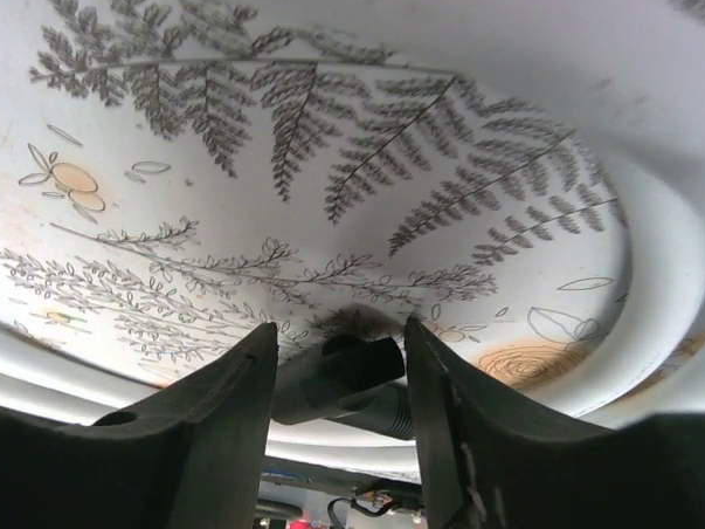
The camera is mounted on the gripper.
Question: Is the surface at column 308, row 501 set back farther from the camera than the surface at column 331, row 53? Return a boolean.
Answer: True

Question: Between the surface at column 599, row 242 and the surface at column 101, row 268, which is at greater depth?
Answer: That's the surface at column 101, row 268.

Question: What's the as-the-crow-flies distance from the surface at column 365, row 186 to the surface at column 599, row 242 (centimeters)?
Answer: About 5.5 cm, straight-line.

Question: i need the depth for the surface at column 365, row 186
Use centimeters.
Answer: 9.9 cm.

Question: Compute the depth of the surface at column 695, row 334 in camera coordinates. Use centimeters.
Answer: Roughly 13.0 cm from the viewpoint.

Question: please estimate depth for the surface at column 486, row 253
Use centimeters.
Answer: Estimated at 11.3 cm.

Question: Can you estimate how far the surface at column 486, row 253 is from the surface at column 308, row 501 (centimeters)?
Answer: That's roughly 53.2 cm.

